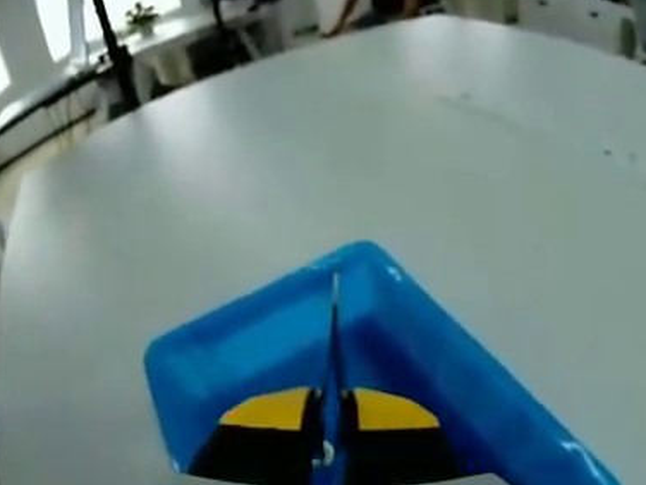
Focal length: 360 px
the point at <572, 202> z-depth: 24.8 centimetres
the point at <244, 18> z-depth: 173.2 centimetres
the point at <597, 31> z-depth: 150.7 centimetres
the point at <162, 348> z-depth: 14.7 centimetres
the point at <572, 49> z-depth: 58.4 centimetres
